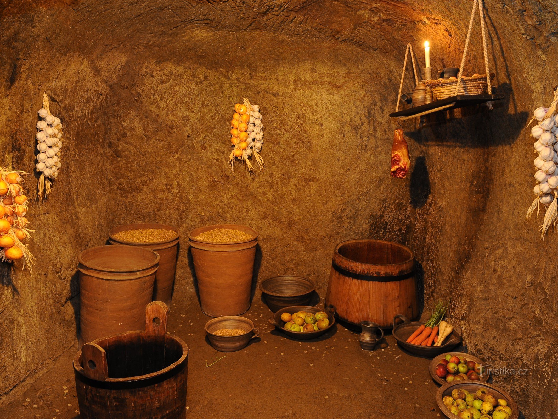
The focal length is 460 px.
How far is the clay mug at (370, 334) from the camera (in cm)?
371.3
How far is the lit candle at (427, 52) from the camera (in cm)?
327.3
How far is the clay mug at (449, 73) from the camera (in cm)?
311.1
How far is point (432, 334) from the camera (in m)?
3.635
